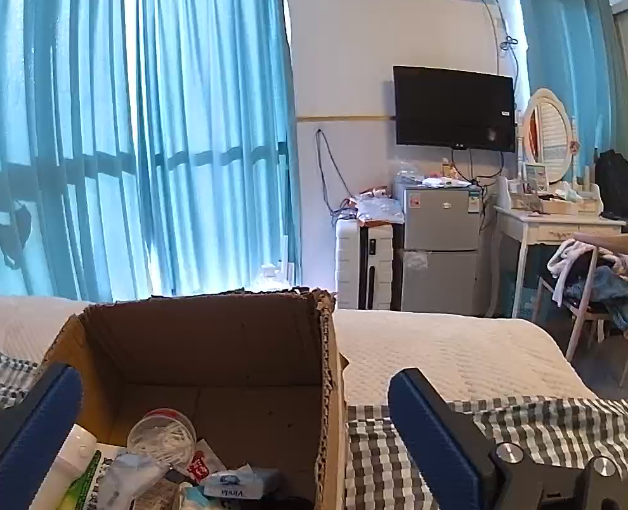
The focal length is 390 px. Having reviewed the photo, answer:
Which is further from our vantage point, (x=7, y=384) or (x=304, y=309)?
(x=7, y=384)

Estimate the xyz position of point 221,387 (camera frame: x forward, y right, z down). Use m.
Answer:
(0.410, -0.099, 0.148)

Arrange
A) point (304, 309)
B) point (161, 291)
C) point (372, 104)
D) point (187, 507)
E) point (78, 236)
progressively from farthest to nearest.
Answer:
point (161, 291) → point (372, 104) → point (78, 236) → point (304, 309) → point (187, 507)

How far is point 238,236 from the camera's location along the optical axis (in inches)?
88.84

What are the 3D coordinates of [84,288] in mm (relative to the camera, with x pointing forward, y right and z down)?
(1457, -972, 147)

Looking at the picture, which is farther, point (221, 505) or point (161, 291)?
point (161, 291)

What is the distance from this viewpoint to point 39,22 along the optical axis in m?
1.051

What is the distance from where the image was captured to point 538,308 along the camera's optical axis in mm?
1615

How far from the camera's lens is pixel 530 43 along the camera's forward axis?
1755mm

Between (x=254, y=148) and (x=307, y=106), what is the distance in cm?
38.9

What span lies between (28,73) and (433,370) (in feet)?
5.028

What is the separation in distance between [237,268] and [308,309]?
2.033 meters

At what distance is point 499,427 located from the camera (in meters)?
0.346

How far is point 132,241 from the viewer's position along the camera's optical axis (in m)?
1.996

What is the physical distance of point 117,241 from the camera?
1853 millimetres

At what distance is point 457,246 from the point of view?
5.779ft

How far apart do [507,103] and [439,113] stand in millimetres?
422

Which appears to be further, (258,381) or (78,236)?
(78,236)

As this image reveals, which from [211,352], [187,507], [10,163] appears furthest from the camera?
[10,163]

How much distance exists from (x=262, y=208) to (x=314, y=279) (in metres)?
0.503

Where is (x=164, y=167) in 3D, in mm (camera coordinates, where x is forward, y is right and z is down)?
(2128, -860, -521)

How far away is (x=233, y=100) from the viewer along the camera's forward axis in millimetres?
2054

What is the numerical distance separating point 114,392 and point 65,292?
1172 mm
